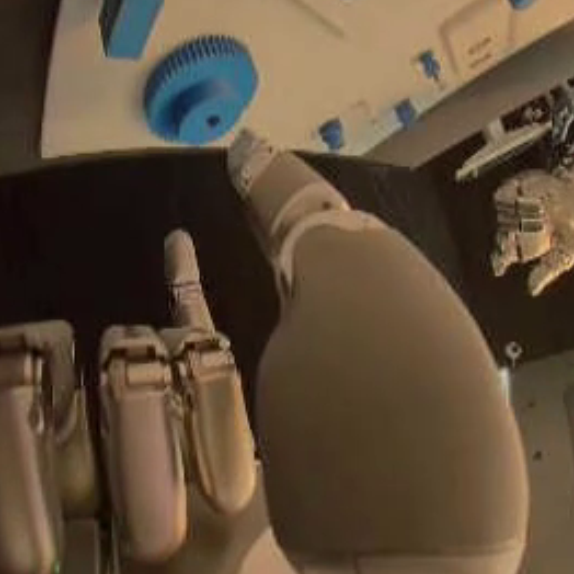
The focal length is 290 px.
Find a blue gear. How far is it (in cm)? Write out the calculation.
Pixel: (202, 88)
Edges: (157, 133), (244, 46)
Apparent size = sqrt((244 - 157)^2 + (133 - 46)^2) = 123 px
Physical size ≈ 5.7 cm
Distance from the camera = focal length * physical size / apparent size = 290 * 5.7 / 123 = 13.4 cm
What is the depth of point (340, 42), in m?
0.145
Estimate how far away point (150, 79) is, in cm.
11.5
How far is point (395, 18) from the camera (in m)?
0.135
